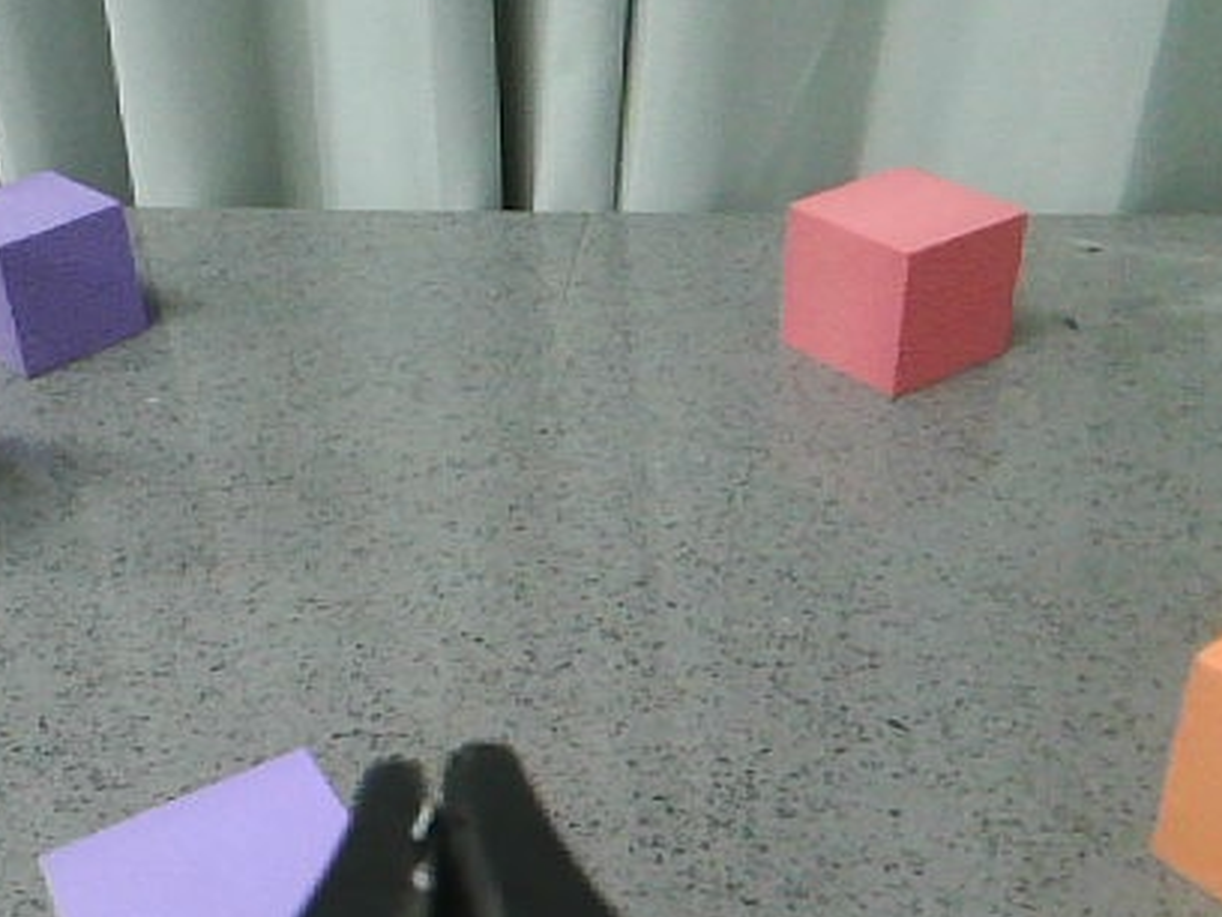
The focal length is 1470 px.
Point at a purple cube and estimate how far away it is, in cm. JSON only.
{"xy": [40, 271], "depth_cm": 60.1}
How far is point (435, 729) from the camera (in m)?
0.419
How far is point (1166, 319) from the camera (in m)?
0.591
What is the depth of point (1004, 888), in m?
0.357
